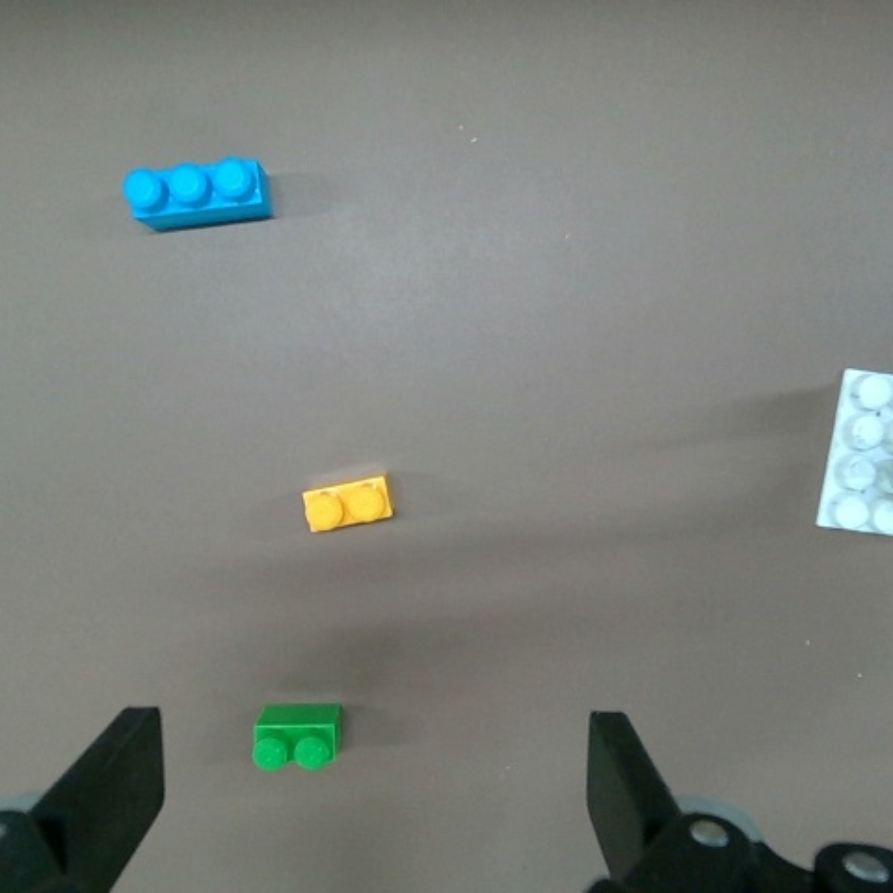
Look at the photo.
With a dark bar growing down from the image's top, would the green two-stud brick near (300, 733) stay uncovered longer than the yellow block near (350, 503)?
yes
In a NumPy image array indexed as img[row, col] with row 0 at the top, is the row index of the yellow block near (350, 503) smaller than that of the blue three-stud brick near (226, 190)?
no
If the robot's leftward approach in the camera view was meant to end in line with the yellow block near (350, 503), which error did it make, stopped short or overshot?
stopped short
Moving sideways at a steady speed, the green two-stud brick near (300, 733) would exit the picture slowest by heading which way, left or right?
right
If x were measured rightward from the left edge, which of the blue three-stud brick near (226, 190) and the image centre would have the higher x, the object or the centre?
the centre
